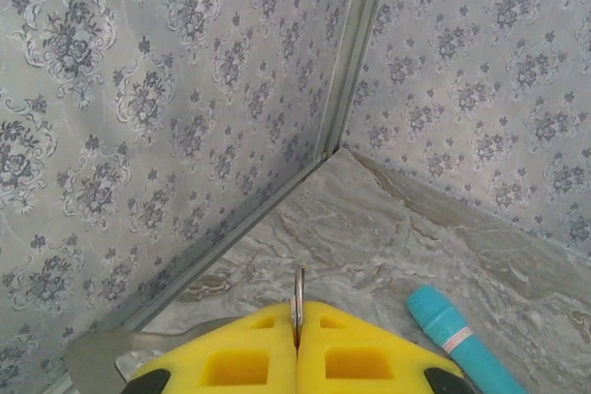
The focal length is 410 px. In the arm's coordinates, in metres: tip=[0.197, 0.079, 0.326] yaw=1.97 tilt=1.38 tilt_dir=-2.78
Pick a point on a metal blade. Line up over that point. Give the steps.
Metal blade: at (92, 354)
Where the gripper would land: below the picture
Error right in the picture: about -0.140 m
Error up in the picture: about 0.146 m
Picture right, in the arm's axes = (cos(yaw), sin(yaw)) = (cos(1.97), sin(1.97)) = (-0.389, 0.921)
Picture up, in the arm's axes = (-sin(yaw), cos(yaw)) = (-0.921, -0.389)
Move = error right * picture right + error up * picture up = -0.140 * (-0.389, 0.921) + 0.146 * (-0.921, -0.389) = (-0.080, -0.186) m
New position = tip + move = (0.197, 0.079) + (-0.080, -0.186) = (0.117, -0.107) m
Distance to move = sqrt((-0.080)^2 + (-0.186)^2) = 0.202 m
Lined up before the move (within 0.02 m)? 0.202 >= 0.02, so no
